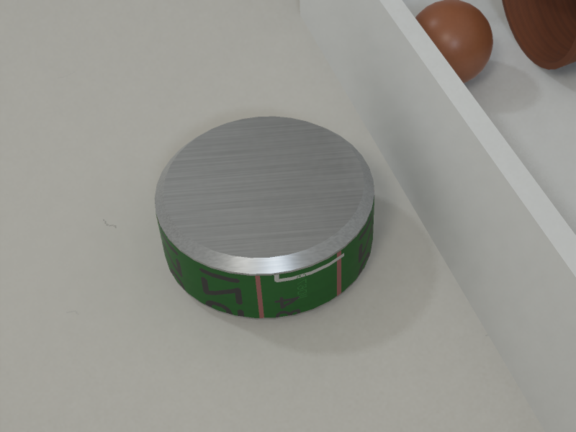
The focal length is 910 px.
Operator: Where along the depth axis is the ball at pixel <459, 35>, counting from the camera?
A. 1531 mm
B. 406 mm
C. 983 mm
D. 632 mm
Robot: B
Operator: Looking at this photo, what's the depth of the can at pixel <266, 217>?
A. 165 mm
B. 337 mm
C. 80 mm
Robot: B
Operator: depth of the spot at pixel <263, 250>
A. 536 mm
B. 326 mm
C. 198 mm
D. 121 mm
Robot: B
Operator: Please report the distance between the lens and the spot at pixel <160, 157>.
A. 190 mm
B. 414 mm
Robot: B
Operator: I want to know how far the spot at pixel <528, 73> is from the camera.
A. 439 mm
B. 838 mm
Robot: A
